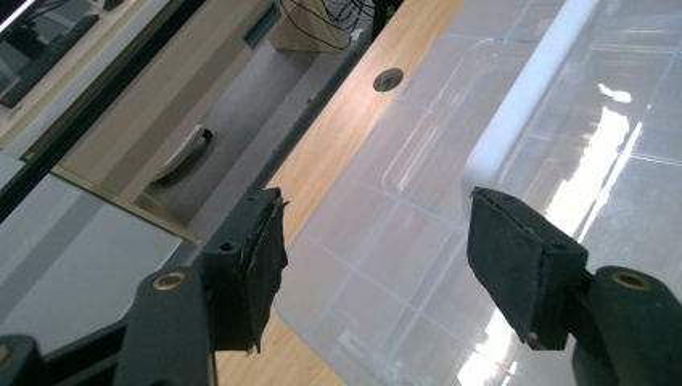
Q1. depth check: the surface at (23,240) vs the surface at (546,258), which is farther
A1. surface at (23,240)

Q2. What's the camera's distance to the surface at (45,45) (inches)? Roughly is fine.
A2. 56

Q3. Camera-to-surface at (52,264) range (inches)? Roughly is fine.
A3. 46

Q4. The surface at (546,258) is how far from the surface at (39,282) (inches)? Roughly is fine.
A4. 61

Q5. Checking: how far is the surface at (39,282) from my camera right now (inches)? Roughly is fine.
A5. 46

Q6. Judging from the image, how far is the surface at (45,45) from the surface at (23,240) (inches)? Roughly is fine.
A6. 34

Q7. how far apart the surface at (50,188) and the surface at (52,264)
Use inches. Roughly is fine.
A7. 10

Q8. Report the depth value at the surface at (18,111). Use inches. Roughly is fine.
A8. 43

